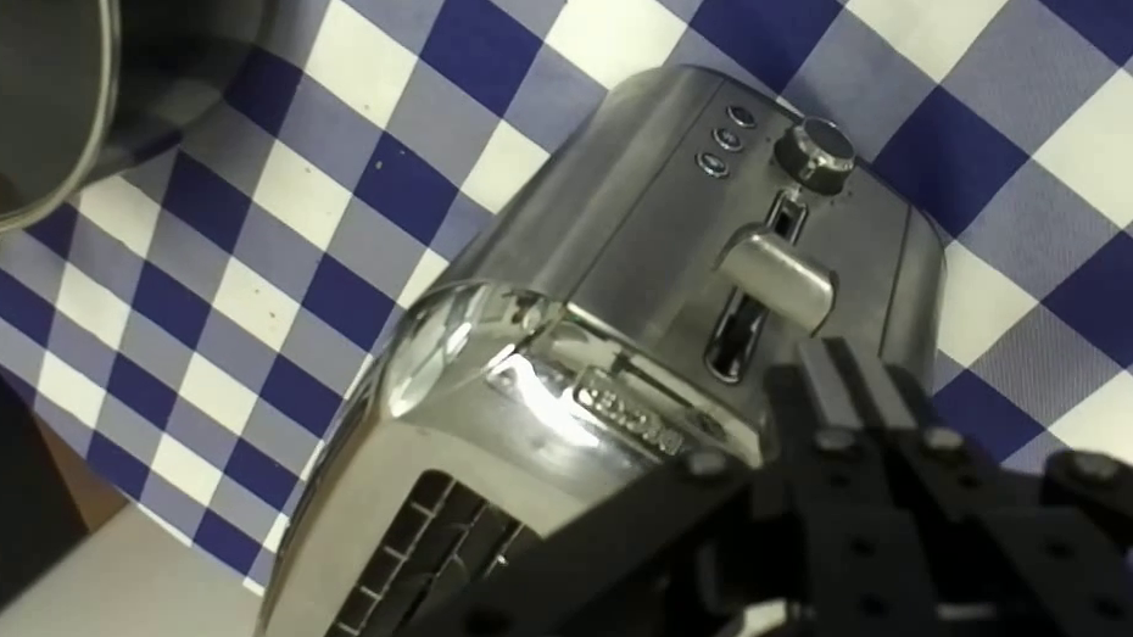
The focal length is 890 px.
1. The round knob: how wide?
A. 2.4 cm
B. 3.8 cm
A
2. Give me the range from the camera to the small metallic lever.
A. 11.0 cm
B. 5.2 cm
C. 23.2 cm
C
3. Set the gripper width for the small metallic lever: how wide is it?
A. 1.6 cm
B. 2.8 cm
A
4. What is the distance between the round knob at [814, 151] and the small metallic lever at [781, 279], measured point to point?
A. 7.4 cm
B. 11.3 cm
A
5. what is distance of the round knob to the camera
A. 132.2 cm
B. 283.0 cm
C. 28.9 cm
D. 61.8 cm
C
6. How big is the small metallic lever along its longest side?
A. 2.1 cm
B. 1.4 cm
C. 4.9 cm
D. 3.2 cm
D
